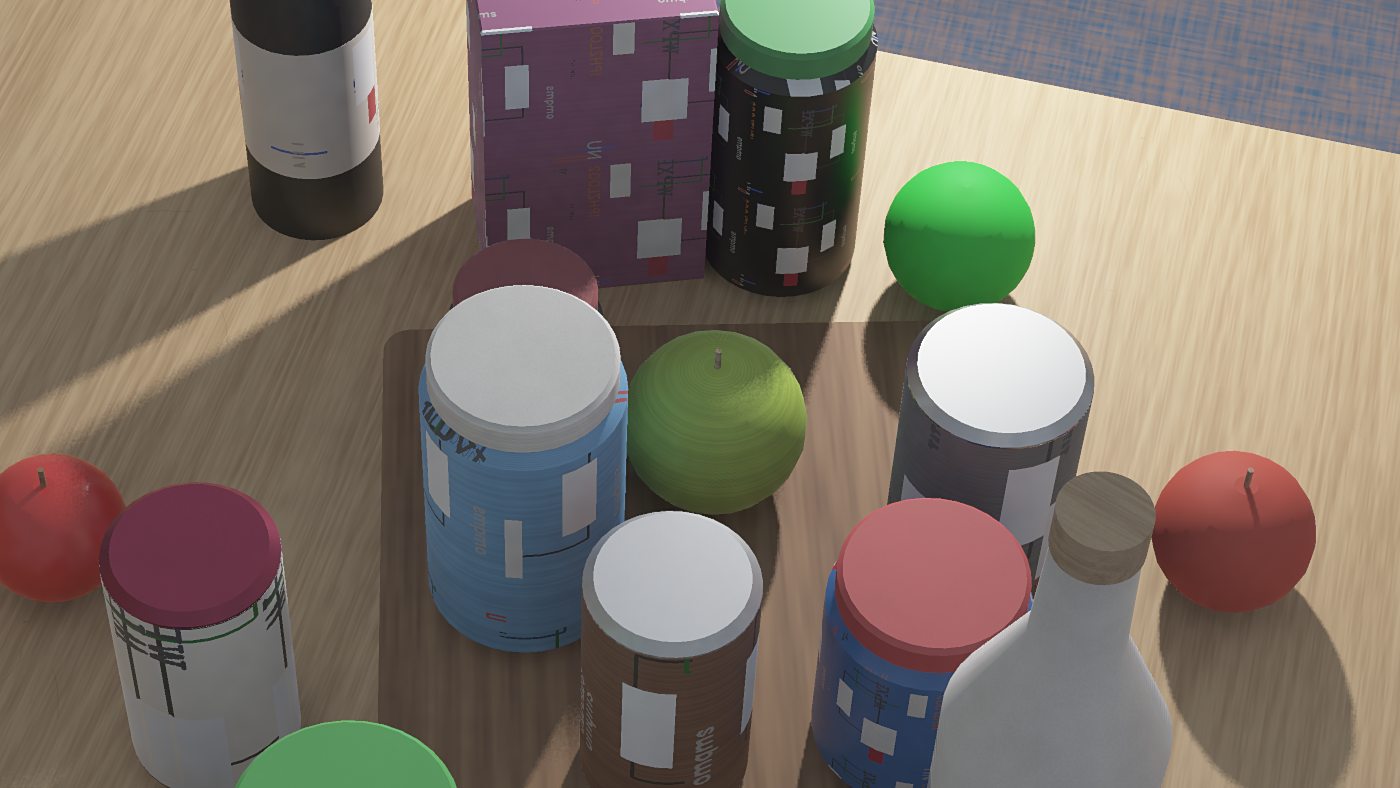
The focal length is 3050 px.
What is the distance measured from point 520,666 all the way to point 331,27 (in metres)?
0.280

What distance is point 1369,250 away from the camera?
1.393 metres

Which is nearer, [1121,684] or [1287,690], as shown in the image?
[1121,684]

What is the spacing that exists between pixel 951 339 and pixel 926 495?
6.4 cm

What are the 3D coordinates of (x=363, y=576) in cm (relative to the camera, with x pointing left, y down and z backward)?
(13.8, 7.5, -125.6)

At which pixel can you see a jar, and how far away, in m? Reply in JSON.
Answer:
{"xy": [789, 141], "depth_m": 1.278}

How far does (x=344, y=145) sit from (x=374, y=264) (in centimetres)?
6.1

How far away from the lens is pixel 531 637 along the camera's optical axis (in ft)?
3.997

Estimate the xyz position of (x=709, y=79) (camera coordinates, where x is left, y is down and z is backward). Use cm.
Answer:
(-0.4, -13.1, -127.0)

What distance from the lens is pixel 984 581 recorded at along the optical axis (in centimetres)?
113.3

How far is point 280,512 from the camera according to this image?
1.275m

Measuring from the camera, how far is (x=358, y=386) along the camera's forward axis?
4.331 ft

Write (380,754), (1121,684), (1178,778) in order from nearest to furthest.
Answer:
(1121,684) → (380,754) → (1178,778)

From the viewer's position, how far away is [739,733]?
115.6 cm

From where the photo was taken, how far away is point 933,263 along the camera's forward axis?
51.75 inches

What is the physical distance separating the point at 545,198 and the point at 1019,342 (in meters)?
0.229

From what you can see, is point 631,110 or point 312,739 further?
point 631,110

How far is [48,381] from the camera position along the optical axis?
1316 millimetres
